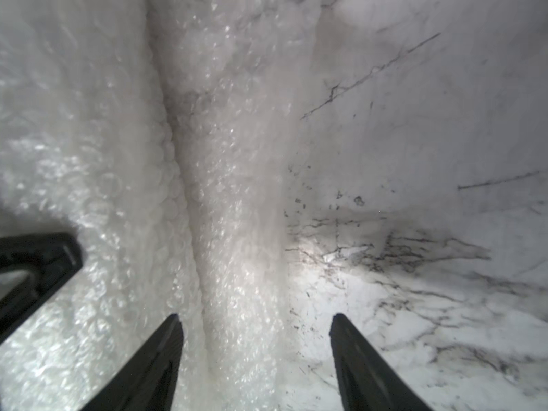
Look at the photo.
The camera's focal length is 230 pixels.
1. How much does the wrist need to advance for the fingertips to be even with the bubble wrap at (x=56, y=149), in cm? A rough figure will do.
About 2cm.
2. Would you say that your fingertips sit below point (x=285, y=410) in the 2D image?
No.
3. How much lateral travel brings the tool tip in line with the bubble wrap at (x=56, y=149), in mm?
74mm left.
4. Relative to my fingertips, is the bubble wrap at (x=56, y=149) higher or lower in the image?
Higher.
